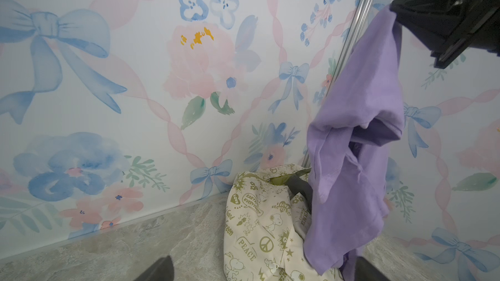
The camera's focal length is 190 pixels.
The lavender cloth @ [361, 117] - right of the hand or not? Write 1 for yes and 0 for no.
1
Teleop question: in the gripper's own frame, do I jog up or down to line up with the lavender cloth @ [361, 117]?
up
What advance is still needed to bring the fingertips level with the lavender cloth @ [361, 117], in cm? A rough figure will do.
15
